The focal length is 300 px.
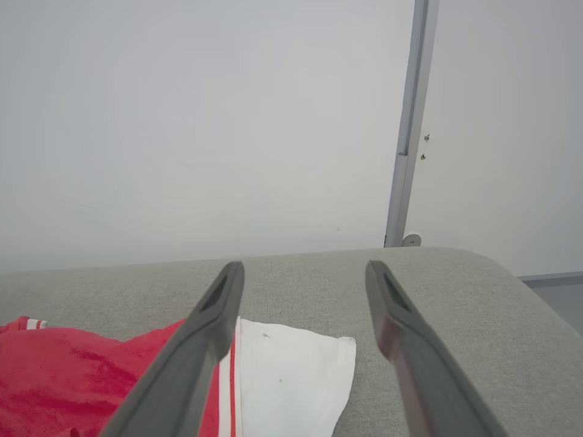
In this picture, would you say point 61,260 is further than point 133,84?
Yes

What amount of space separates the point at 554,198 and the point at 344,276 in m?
0.63

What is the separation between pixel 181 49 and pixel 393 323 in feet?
1.58

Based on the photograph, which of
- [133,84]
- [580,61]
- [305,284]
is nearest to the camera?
[305,284]

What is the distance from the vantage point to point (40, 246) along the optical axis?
557mm

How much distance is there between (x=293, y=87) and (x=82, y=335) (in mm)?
417

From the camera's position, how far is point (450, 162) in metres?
0.62

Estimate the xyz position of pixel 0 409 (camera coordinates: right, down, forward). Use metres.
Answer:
(-0.227, 0.150, 0.226)

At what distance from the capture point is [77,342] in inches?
10.57

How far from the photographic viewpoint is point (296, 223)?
596mm

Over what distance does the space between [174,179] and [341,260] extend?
0.32 metres

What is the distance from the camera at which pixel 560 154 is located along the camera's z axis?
2.066 feet

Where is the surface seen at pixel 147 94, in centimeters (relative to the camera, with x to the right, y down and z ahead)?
(-21.8, -18.7, 45.6)

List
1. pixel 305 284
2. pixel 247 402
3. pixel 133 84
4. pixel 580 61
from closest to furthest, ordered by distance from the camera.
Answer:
pixel 247 402
pixel 305 284
pixel 133 84
pixel 580 61

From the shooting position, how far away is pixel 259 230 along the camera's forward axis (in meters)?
0.59

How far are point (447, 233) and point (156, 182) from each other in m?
0.64

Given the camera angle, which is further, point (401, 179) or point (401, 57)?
point (401, 179)

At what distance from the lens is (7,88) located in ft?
1.41

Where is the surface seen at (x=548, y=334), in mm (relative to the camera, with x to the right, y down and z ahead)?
(274, 124, 310)

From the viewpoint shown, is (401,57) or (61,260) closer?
(401,57)

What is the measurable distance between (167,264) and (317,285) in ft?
0.73

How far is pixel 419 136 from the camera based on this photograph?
585 mm

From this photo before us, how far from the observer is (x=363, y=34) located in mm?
441
